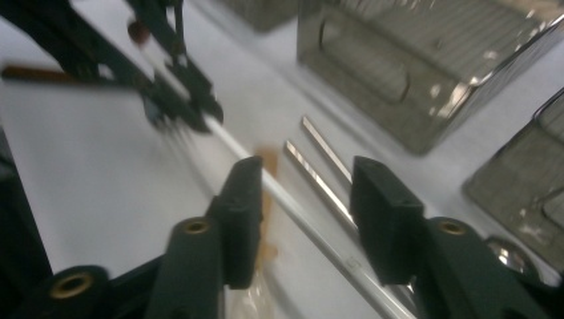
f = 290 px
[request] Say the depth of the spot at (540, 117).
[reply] Looks like 146 millimetres.
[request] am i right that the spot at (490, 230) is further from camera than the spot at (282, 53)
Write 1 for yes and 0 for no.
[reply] 0
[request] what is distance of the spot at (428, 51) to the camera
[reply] Close to 288 millimetres.
